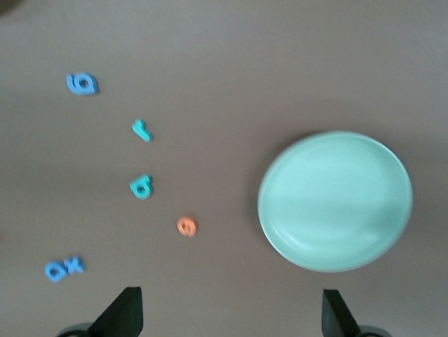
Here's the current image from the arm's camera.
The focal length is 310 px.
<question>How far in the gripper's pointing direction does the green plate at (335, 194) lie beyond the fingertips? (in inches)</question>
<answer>10.1</answer>
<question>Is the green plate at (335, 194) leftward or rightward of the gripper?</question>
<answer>right</answer>
